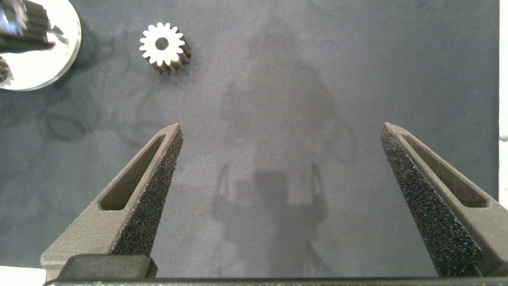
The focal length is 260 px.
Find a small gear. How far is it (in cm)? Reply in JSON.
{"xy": [164, 48], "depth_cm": 29.3}
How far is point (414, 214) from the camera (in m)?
0.098
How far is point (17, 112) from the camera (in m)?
0.307
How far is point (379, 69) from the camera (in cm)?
31.4
